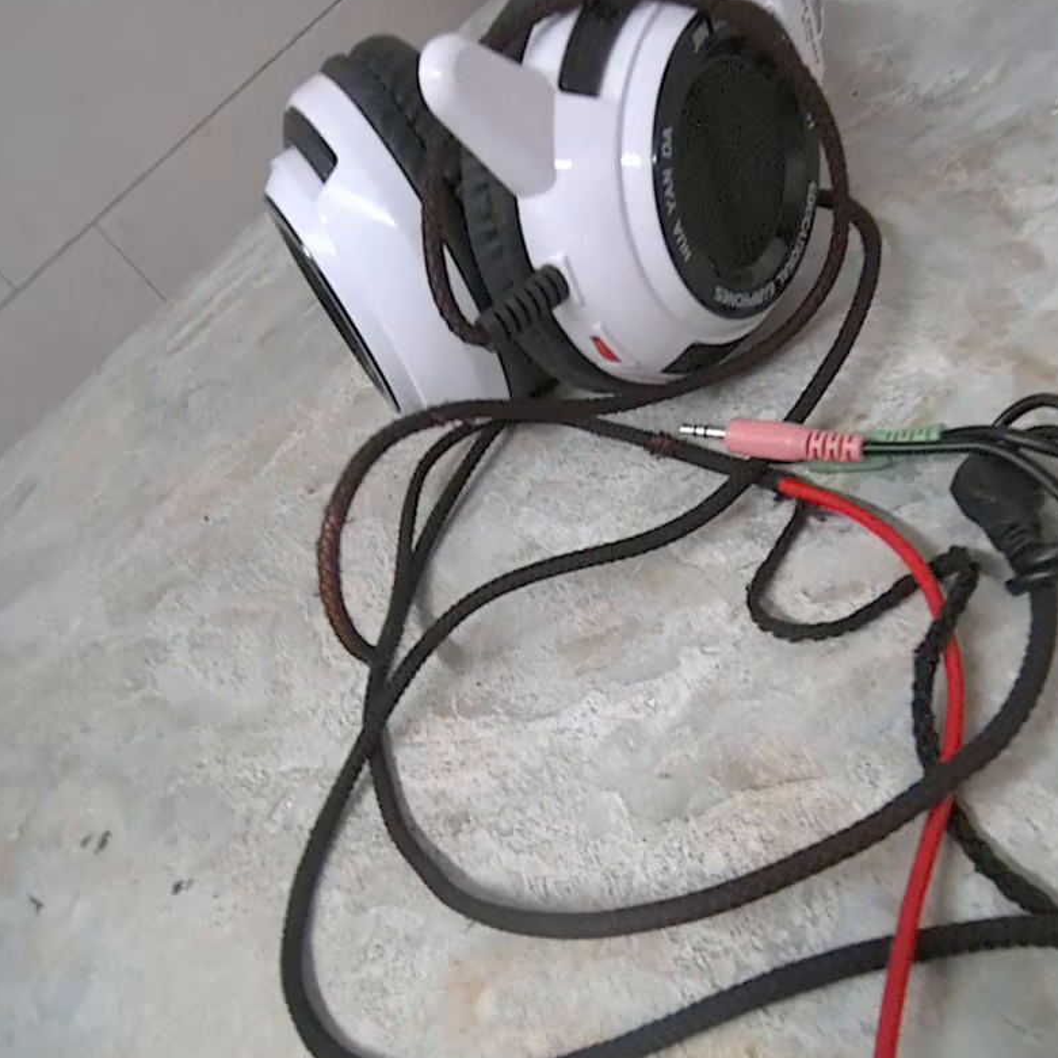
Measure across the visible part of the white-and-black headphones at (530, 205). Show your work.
Real size ≈ 13.4 cm
Endpoints: (314, 292), (798, 98)
Apparent size = √((798 - 314)² + (292 - 98)²) = 521 px
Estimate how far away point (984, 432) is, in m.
0.19
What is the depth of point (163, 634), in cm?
33.6
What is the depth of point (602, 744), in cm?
21.4
